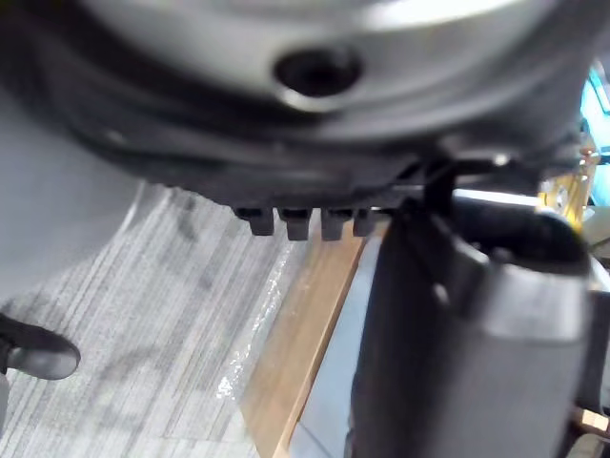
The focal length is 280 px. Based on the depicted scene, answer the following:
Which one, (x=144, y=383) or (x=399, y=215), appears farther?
(x=144, y=383)

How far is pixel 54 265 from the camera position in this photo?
0.307 feet

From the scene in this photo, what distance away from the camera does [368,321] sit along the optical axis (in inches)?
2.82

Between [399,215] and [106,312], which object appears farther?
[106,312]

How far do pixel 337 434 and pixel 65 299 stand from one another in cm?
56.5

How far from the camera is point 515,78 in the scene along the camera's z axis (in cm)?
4.1

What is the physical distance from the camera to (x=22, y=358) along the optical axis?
468 mm

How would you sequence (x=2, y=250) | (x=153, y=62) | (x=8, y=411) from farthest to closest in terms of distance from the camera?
(x=8, y=411) → (x=2, y=250) → (x=153, y=62)

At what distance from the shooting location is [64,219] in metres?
0.083

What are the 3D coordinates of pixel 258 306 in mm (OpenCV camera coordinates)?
(-160, 167, 768)

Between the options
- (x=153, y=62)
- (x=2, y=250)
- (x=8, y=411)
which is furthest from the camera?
(x=8, y=411)

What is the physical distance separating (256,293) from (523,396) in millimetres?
745

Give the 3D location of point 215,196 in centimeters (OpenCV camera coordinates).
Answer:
(-3.0, -1.4, 8.4)

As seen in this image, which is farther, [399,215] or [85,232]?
[85,232]

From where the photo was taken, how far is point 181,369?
2.258 ft

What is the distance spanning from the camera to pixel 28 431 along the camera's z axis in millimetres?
544

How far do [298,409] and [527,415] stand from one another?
62.8 centimetres

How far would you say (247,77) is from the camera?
43 mm

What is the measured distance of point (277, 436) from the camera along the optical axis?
23.70 inches

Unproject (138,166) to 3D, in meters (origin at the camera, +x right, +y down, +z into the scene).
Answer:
(-0.038, -0.017, 0.060)

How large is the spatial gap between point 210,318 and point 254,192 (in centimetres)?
70.5

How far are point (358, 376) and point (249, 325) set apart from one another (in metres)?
0.740
